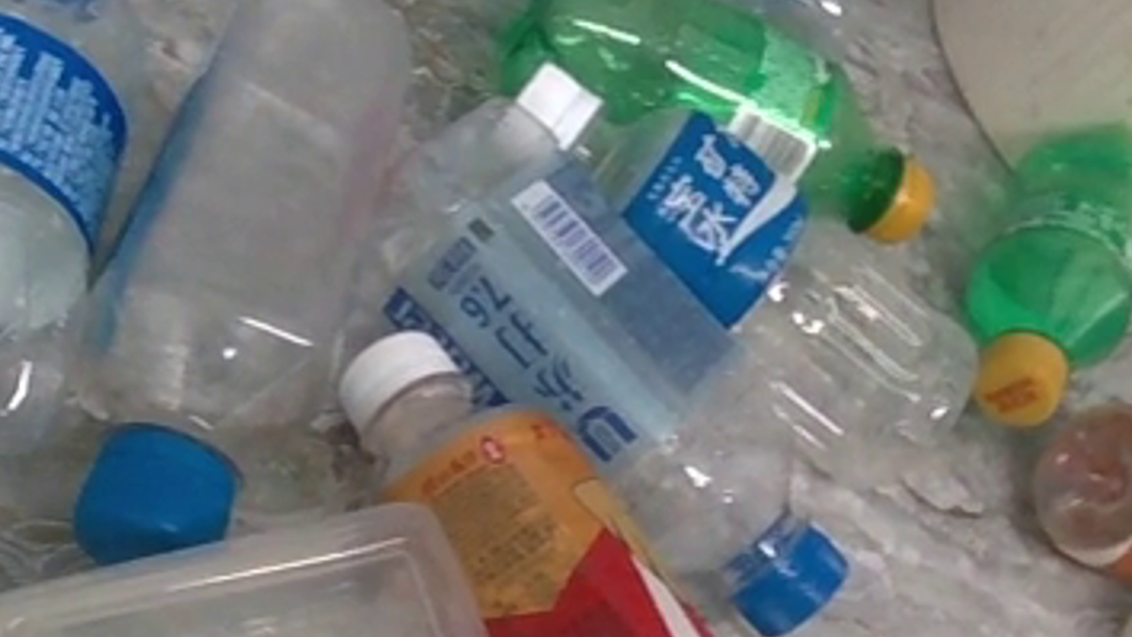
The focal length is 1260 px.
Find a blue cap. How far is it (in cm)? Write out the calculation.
Pixel: (161, 488)
Opposite edges: (81, 494), (235, 494)
Span in the image = 235 - 81 = 154 px
Physical span: about 3.0 cm
Depth = focal length * physical span / span in the image = 1260 * 3.0 / 154 = 24.5 cm
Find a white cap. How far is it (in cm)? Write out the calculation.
Pixel: (394, 360)
Opposite edges: (343, 402), (438, 345)
Span in the image = sqrt((438 - 343)^2 + (402 - 345)^2) = 111 px
Physical span: about 2.8 cm
Depth = focal length * physical span / span in the image = 1260 * 2.8 / 111 = 31.8 cm
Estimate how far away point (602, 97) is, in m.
0.382
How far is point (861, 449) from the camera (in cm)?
44.1
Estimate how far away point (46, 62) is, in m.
0.265
